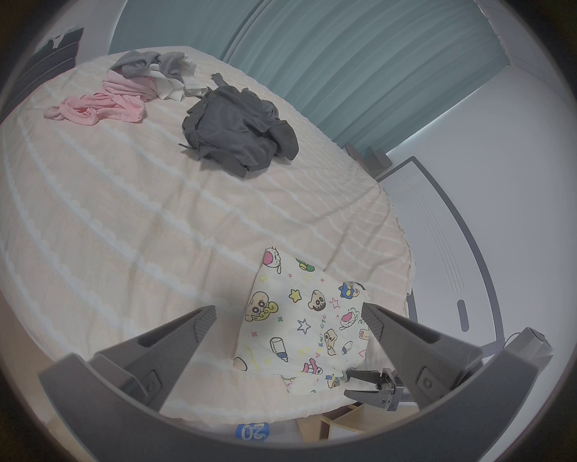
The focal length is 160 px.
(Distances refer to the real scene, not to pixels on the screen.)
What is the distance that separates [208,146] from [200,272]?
22.4cm

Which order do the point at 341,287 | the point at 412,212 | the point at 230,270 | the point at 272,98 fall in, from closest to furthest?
1. the point at 230,270
2. the point at 341,287
3. the point at 272,98
4. the point at 412,212

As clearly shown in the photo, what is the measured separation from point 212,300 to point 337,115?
1.617m

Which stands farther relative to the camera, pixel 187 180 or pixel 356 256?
pixel 356 256

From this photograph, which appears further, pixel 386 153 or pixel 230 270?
pixel 386 153

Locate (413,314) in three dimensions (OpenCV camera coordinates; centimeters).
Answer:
(66.4, 44.2, 61.6)

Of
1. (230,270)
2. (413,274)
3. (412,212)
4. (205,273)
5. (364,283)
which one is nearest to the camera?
(205,273)

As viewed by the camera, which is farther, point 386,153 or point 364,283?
point 386,153

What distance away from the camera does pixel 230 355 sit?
0.540ft

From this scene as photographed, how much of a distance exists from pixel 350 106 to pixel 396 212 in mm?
1005

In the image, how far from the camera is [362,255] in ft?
1.673

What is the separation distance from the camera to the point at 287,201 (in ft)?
1.280

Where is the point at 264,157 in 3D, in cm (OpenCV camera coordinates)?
(-5.6, -17.0, 33.9)

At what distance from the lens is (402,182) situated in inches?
41.97

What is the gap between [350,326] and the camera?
28.2 cm

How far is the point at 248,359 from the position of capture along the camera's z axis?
0.158m

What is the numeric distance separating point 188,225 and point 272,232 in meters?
0.158

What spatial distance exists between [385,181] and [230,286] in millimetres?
1488

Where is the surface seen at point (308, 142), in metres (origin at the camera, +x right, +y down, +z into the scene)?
(0.103, -0.445, 0.720)

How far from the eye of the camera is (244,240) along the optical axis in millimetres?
266

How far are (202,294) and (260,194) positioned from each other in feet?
0.771

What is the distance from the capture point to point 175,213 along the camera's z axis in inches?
8.21

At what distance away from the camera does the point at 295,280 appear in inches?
10.15
